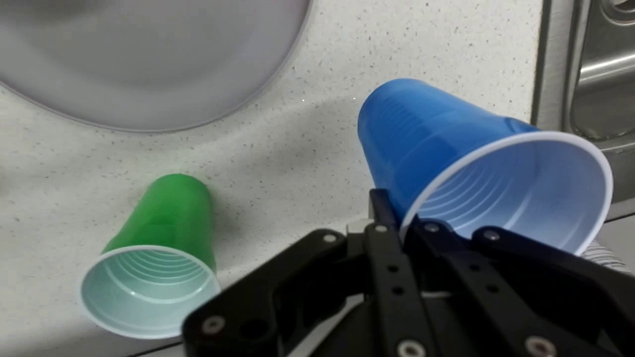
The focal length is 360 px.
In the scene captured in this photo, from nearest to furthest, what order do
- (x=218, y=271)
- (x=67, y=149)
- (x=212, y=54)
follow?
(x=212, y=54), (x=67, y=149), (x=218, y=271)

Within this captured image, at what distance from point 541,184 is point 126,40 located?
28.8cm

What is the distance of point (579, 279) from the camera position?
3.86 inches

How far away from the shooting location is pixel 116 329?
10.31 inches

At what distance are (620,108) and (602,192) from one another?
1.075ft

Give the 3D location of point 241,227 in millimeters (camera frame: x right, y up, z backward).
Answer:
(-83, -56, -380)

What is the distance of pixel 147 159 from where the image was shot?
0.324 meters

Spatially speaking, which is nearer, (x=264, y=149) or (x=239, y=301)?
(x=239, y=301)

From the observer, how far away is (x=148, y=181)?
33.6cm

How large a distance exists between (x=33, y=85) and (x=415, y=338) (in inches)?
12.66

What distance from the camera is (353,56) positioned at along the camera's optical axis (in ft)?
1.005

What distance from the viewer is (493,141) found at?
0.126 metres

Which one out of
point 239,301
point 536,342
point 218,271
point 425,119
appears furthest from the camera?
point 218,271

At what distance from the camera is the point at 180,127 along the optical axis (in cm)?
29.8

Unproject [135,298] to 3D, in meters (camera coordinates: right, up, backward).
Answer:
(-0.147, -0.098, -0.286)

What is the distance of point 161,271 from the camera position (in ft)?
1.025

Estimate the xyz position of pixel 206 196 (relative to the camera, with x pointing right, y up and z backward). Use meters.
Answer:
(-0.107, -0.021, -0.336)

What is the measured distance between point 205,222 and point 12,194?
7.07 inches

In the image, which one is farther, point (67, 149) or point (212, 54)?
point (67, 149)

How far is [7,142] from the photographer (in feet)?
0.973

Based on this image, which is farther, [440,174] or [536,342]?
[440,174]

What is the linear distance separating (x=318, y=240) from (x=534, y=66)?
1.057 ft
